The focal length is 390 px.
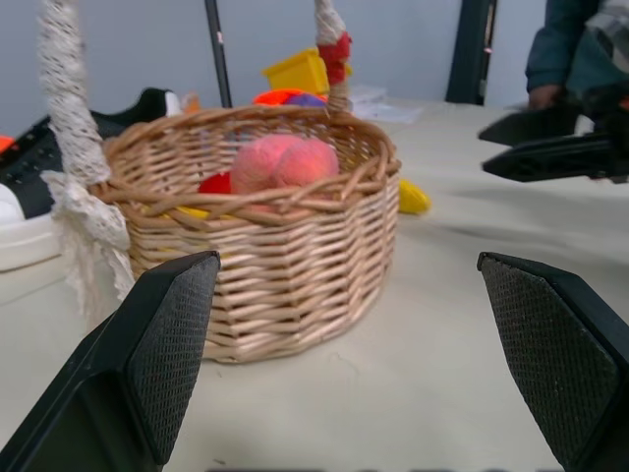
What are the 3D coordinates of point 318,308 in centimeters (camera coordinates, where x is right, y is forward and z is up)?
(0.2, 21.1, -3.8)

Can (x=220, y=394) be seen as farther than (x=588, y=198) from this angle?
No

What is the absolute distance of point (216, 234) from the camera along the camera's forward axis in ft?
0.57

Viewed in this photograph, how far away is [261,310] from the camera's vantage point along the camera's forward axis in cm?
19.8

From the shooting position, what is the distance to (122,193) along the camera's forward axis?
0.18 m

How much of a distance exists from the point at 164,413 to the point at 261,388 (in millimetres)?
140

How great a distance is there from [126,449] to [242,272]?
4.89 inches

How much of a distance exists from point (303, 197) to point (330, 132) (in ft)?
0.48

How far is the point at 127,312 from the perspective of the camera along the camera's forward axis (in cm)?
6.6

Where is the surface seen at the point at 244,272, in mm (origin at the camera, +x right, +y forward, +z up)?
(-33, 185, -16)

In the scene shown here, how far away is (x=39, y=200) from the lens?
32.1cm

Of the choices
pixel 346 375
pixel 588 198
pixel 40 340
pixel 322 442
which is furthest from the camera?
pixel 588 198

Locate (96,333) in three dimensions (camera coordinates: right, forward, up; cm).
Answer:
(-3.6, 6.3, -1.6)

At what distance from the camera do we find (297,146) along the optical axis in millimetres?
226

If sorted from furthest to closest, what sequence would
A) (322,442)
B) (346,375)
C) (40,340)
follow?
(40,340) → (346,375) → (322,442)

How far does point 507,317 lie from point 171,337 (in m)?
0.07

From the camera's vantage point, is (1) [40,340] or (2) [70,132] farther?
(1) [40,340]

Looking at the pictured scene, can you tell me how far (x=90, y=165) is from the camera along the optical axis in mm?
182

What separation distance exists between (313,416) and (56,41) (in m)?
0.20

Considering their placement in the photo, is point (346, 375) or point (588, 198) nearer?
point (346, 375)

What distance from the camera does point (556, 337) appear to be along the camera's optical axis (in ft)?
0.23

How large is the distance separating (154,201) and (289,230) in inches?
2.44

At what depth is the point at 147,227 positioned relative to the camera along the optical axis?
0.17 meters
